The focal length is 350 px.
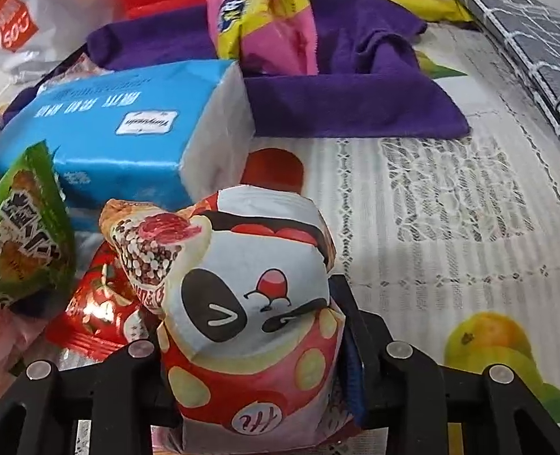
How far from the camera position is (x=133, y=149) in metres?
0.126

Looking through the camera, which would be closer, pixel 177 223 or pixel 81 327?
pixel 177 223

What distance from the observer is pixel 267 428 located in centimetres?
7.6

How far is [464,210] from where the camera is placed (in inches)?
6.07

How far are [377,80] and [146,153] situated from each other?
0.127 metres

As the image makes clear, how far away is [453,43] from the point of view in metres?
0.268

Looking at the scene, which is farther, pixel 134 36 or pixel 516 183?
pixel 134 36

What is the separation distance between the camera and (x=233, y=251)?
0.074 metres

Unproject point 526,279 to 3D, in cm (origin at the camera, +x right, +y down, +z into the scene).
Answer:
(10.9, 2.6, 12.5)

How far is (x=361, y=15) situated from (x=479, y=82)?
12.5 centimetres

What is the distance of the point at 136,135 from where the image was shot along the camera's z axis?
0.130m

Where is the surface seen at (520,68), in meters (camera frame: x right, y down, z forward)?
(0.191, -0.118, 0.204)

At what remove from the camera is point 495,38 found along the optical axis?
0.239m

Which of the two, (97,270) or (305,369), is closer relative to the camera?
(305,369)

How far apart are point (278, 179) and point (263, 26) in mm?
122

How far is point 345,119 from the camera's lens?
0.192 metres

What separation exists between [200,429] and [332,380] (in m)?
0.037
